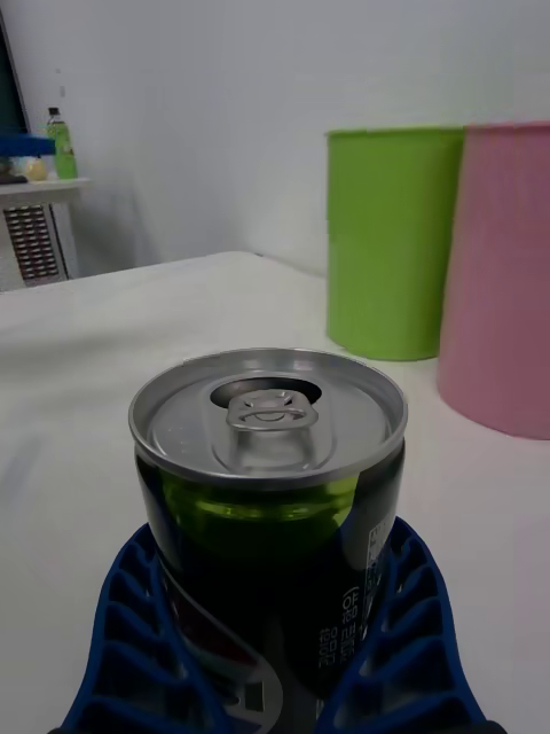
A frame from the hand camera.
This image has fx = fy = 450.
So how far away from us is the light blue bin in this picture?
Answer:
Not in frame
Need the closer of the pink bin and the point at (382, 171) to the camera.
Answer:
The pink bin
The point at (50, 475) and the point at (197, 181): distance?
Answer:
90.5 cm
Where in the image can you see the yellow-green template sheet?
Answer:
No yellow-green template sheet in this image
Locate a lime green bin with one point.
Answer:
(389, 240)
